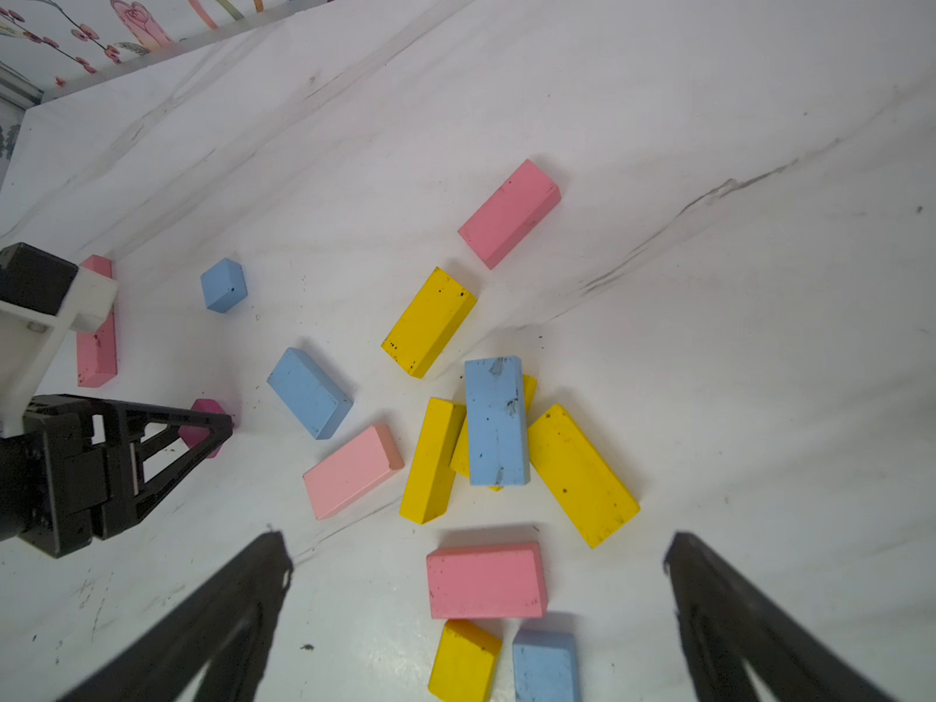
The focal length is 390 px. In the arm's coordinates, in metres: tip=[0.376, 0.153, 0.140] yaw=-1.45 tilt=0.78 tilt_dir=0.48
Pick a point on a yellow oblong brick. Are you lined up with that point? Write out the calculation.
Yellow oblong brick: pixel (593, 495)
Going straight down, the gripper lands at: (554, 499)
Gap right in the image: about 0.022 m
Gap up in the image: about 0.003 m
Image right, in the arm's axes = (cos(yaw), sin(yaw)) = (cos(-1.45), sin(-1.45)) = (0.121, -0.993)
Image up, in the arm's axes = (-sin(yaw), cos(yaw)) = (0.993, 0.121)
Move = gap right * image right + gap up * image up = 0.022 * (0.121, -0.993) + 0.003 * (0.993, 0.121) = (0.006, -0.021) m
Goal = tip + move = (0.376, 0.153) + (0.006, -0.021) = (0.382, 0.132) m
Length of the move = sqrt(0.006^2 + (-0.021)^2) = 0.022 m
Lined up (within 0.02 m)? 0.022 >= 0.02, so no
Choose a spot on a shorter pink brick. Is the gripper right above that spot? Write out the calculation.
Shorter pink brick: pixel (363, 464)
Going straight down, the gripper lands at: (554, 499)
Gap right in the image: about -0.113 m
Gap up in the image: about 0.016 m
Image right, in the arm's axes = (cos(yaw), sin(yaw)) = (cos(-1.45), sin(-1.45)) = (0.121, -0.993)
Image up, in the arm's axes = (-sin(yaw), cos(yaw)) = (0.993, 0.121)
Move = gap right * image right + gap up * image up = -0.113 * (0.121, -0.993) + 0.016 * (0.993, 0.121) = (0.002, 0.114) m
Goal = tip + move = (0.376, 0.153) + (0.002, 0.114) = (0.378, 0.267) m
Length of the move = sqrt(0.002^2 + 0.114^2) = 0.114 m
Lined up (within 0.02 m)? 0.114 >= 0.02, so no
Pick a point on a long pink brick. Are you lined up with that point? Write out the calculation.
Long pink brick: pixel (94, 344)
Going straight down, the gripper lands at: (554, 499)
Gap right in the image: about -0.401 m
Gap up in the image: about 0.106 m
Image right, in the arm's axes = (cos(yaw), sin(yaw)) = (cos(-1.45), sin(-1.45)) = (0.121, -0.993)
Image up, in the arm's axes = (-sin(yaw), cos(yaw)) = (0.993, 0.121)
Move = gap right * image right + gap up * image up = -0.401 * (0.121, -0.993) + 0.106 * (0.993, 0.121) = (0.057, 0.411) m
Goal = tip + move = (0.376, 0.153) + (0.057, 0.411) = (0.433, 0.564) m
Length of the move = sqrt(0.057^2 + 0.411^2) = 0.415 m
Lined up (within 0.02 m)? 0.415 >= 0.02, so no
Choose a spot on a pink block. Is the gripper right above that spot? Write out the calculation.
Pink block: pixel (527, 196)
Going straight down, the gripper lands at: (554, 499)
Gap right in the image: about -0.006 m
Gap up in the image: about 0.162 m
Image right, in the arm's axes = (cos(yaw), sin(yaw)) = (cos(-1.45), sin(-1.45)) = (0.121, -0.993)
Image up, in the arm's axes = (-sin(yaw), cos(yaw)) = (0.993, 0.121)
Move = gap right * image right + gap up * image up = -0.006 * (0.121, -0.993) + 0.162 * (0.993, 0.121) = (0.160, 0.026) m
Goal = tip + move = (0.376, 0.153) + (0.160, 0.026) = (0.536, 0.179) m
Length of the move = sqrt(0.160^2 + 0.026^2) = 0.162 m
Lined up (within 0.02 m)? 0.162 >= 0.02, so no
